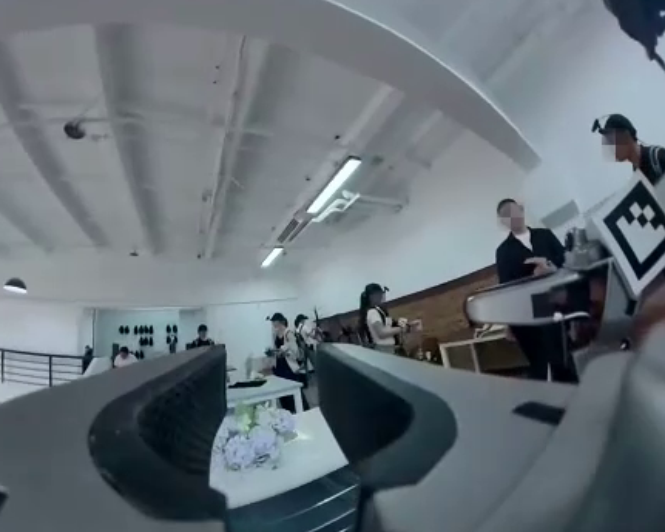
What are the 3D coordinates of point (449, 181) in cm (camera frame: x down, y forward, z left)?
(-116.4, 321.2, -174.4)

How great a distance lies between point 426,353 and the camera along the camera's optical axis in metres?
3.756

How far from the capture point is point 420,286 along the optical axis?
3.790 metres

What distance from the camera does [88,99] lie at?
117.4 cm

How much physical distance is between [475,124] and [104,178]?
4506 millimetres

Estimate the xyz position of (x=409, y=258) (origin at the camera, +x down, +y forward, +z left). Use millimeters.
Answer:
(-111, 3917, -1276)

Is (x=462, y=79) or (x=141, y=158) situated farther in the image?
(x=141, y=158)

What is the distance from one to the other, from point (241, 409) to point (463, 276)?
3.476m

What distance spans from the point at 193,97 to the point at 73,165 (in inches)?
92.14

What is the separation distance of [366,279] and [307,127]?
10.168ft

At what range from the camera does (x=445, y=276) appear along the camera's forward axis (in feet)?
11.300

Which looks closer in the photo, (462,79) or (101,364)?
(462,79)

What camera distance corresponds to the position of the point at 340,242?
17.417 ft

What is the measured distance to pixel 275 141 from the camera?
2.625m

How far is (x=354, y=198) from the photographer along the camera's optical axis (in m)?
3.146

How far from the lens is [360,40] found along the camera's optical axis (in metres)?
0.662

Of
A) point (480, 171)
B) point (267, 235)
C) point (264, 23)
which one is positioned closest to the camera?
point (264, 23)

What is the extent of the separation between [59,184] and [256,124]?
11.533ft

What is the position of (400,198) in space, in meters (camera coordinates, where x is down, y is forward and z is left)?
(-1.131, 3.945, -1.195)

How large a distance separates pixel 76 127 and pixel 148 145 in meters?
1.273

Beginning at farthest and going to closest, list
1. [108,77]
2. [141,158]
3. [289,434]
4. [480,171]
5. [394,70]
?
1. [480,171]
2. [141,158]
3. [108,77]
4. [394,70]
5. [289,434]

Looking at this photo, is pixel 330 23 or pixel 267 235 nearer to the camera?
pixel 330 23

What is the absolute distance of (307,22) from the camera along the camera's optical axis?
544 millimetres
